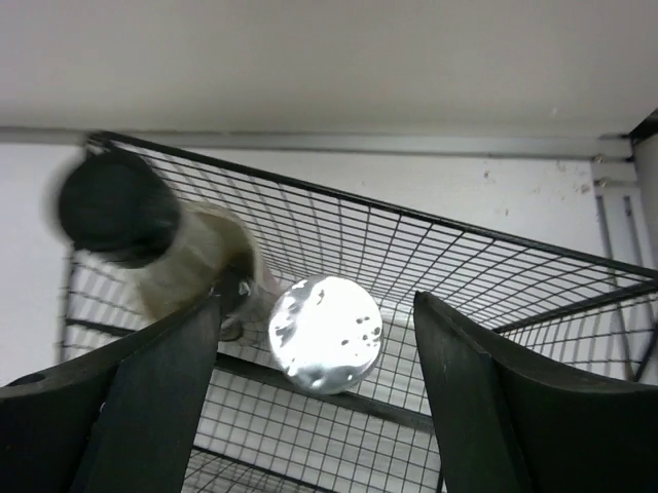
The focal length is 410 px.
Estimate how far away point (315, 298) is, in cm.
20.5
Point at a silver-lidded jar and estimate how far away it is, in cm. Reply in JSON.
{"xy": [325, 329], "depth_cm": 20.1}
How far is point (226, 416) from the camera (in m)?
0.36
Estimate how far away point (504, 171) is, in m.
0.43
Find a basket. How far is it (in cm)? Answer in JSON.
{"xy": [577, 307], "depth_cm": 21.3}
